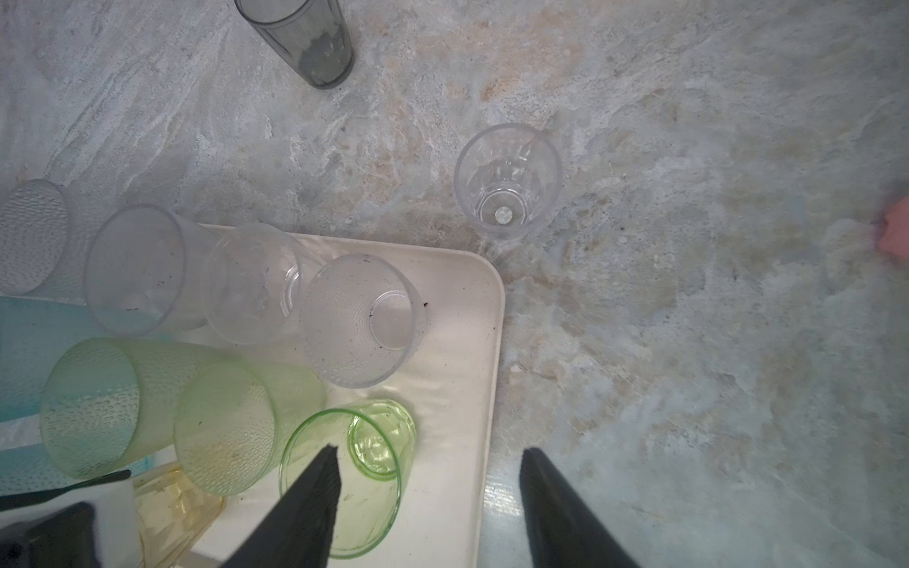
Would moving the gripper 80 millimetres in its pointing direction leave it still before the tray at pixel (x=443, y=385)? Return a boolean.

True

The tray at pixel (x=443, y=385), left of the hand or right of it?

Right

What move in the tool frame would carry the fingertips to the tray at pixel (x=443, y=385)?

Right by 12 millimetres, down by 92 millimetres, forward by 129 millimetres

